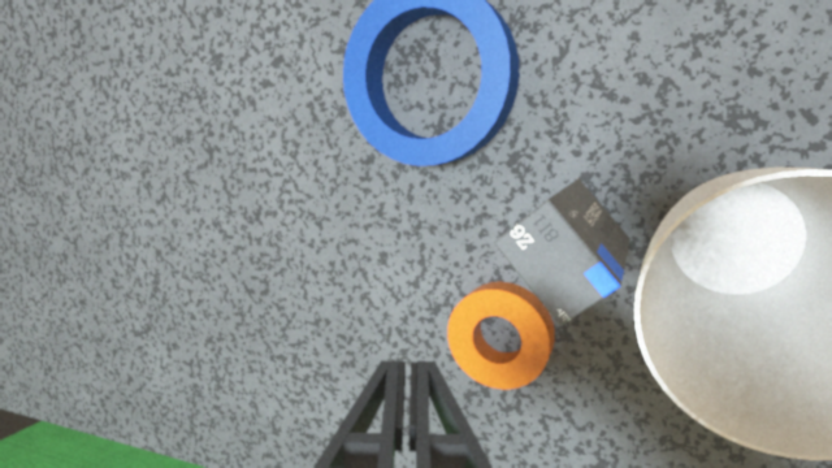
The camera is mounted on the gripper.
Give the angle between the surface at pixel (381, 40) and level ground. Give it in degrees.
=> 89 deg
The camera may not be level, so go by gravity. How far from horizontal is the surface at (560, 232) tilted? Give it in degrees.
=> 1 deg
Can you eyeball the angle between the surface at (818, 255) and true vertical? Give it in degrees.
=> 9 deg
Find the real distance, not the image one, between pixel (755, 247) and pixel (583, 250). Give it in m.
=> 0.124 metres
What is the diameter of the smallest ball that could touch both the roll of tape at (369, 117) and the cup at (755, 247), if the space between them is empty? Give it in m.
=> 0.105 metres
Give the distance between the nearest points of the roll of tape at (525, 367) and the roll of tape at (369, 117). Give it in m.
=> 0.083 metres
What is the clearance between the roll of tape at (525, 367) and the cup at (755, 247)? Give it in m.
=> 0.076 metres
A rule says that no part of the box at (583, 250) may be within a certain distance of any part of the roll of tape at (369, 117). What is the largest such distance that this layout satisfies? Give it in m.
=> 0.052 metres
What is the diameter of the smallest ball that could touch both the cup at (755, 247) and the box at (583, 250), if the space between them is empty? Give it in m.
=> 0.008 metres
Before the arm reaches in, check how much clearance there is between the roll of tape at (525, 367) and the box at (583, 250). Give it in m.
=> 0.036 metres
